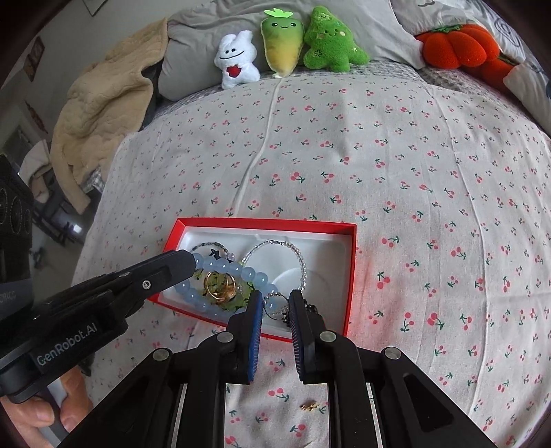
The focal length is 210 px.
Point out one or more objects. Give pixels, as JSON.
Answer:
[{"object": "thin dark wire ring", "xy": [275, 305]}, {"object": "pale-blue glass-bead bracelet", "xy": [224, 267]}, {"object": "open red cardboard box", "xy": [349, 276]}]

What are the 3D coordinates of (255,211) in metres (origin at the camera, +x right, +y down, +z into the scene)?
(-0.025, -0.038, 0.252)

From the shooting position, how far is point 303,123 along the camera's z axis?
28.8 cm

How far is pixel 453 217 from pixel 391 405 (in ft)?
0.70

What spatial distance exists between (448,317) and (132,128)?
0.93 meters

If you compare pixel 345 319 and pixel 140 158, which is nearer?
pixel 345 319

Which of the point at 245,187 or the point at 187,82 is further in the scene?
the point at 187,82

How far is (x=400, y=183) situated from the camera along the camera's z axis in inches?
8.18

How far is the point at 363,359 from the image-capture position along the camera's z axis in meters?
0.07

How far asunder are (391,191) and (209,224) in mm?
195

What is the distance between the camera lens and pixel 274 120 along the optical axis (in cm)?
30.8

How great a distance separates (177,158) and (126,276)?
35.4cm

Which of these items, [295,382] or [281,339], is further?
[295,382]

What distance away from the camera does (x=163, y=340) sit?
0.20 metres

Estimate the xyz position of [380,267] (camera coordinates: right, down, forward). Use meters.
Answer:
(0.097, 0.023, 0.182)

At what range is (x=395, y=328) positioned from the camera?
0.492 ft

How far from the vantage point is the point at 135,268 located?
0.10 metres

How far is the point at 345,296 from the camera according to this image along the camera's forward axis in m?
0.14
